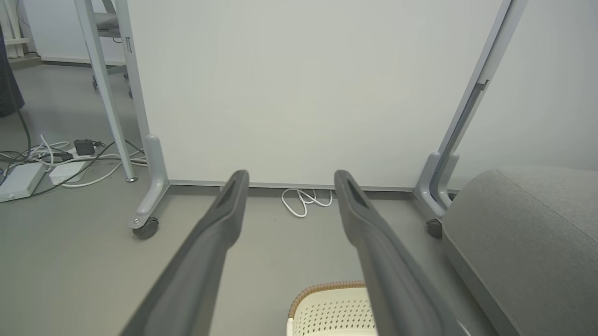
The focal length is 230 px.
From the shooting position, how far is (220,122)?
2.232ft

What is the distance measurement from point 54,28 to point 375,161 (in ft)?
10.309

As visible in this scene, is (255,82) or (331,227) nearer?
(255,82)

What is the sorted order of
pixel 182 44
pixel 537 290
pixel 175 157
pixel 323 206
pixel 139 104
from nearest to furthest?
pixel 537 290 < pixel 182 44 < pixel 139 104 < pixel 175 157 < pixel 323 206

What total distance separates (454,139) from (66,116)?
2035 mm

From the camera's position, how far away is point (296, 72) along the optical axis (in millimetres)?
629

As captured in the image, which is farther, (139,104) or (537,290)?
(139,104)

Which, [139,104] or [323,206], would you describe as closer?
[139,104]

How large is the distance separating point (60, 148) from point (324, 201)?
47.35 inches

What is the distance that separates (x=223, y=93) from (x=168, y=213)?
1.418ft

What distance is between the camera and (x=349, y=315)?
0.469 m

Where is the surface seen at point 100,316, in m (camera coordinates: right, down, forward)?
(-0.428, 0.337, 0.463)

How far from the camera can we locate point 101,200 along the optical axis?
0.754 m

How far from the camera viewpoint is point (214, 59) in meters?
0.593

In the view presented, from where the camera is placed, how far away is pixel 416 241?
0.752m

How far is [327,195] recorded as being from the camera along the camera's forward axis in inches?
35.79

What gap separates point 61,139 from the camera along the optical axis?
1.071 m

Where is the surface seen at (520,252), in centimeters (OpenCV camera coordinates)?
(43.4, 18.0, 42.7)

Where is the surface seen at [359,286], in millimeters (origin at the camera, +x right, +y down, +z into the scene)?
(116, 240, 431)

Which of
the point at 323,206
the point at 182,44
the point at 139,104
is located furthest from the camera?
the point at 323,206

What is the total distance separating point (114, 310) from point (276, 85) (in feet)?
2.176

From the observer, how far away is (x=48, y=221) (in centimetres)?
65.3

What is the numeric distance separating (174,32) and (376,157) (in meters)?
0.701
